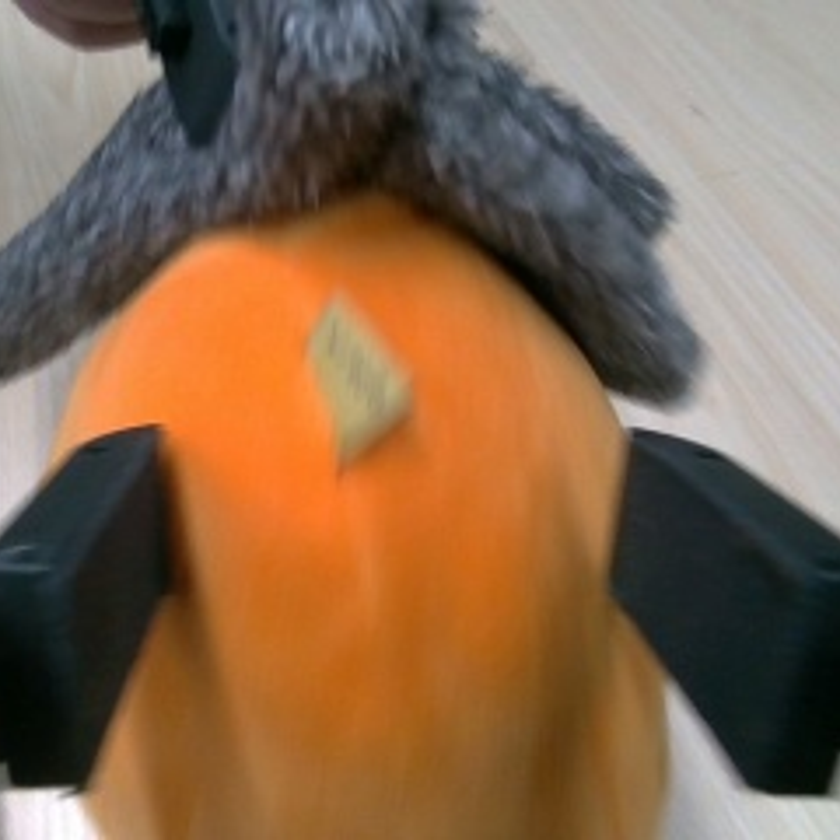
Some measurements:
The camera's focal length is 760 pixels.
If this photo were turned upside down, which would then appear higher in it: the small yellow tag at column 362, row 379 or the orange plush? -> the orange plush
In standard image coordinates, where y grows downward, which of the orange plush or the small yellow tag at column 362, row 379 has the smaller y value? -> the small yellow tag
